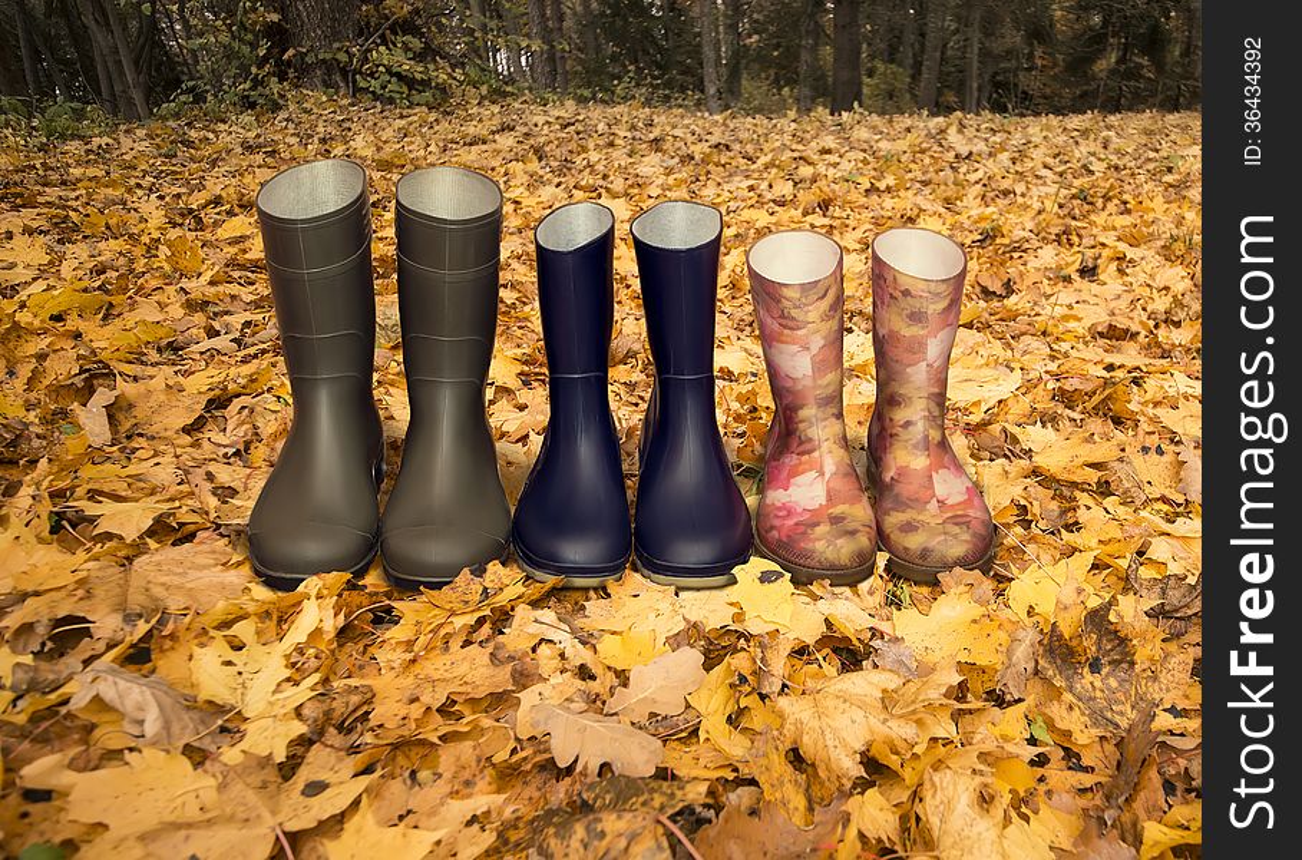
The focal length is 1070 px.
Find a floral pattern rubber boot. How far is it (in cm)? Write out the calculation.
Location: (808, 414)
Endpoints: (790, 231), (822, 578)
Span in pixels = sqrt((822 - 790)**2 + (578 - 231)**2) = 348 px
Actual span ~ 25.8 cm
Distance from the camera = focal length * actual span / span in pixels = 1070 * 25.8 / 348 = 79.3 cm
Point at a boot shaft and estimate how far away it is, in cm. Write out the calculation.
Location: (320, 268)
Endpoints: (311, 162), (331, 377)
Span in pixels = sqrt((331 - 311)**2 + (377 - 162)**2) = 216 px
Actual span ~ 15.5 cm
Distance from the camera = focal length * actual span / span in pixels = 1070 * 15.5 / 216 = 76.8 cm
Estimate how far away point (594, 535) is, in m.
0.758
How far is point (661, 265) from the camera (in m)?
0.737
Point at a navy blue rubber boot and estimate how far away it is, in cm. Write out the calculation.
Location: (684, 407)
Endpoints: (676, 201), (693, 585)
Span in pixels = sqrt((693 - 676)**2 + (585 - 201)**2) = 384 px
Actual span ~ 27.6 cm
Distance from the camera = focal length * actual span / span in pixels = 1070 * 27.6 / 384 = 76.9 cm
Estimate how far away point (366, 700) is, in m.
0.645
